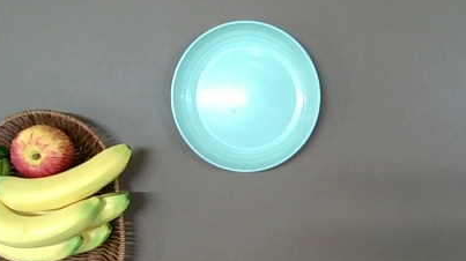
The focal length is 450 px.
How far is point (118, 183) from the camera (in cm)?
63.2
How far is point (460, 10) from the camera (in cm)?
59.5
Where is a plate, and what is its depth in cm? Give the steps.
Location: (244, 86)
Edges: (245, 21), (245, 171)
Size in the image = 171 - 21 = 150 px
Actual size ≈ 19.8 cm
Depth = focal length × actual size / size in the image = 450 × 19.8 / 150 = 59.4 cm
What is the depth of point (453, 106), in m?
0.610
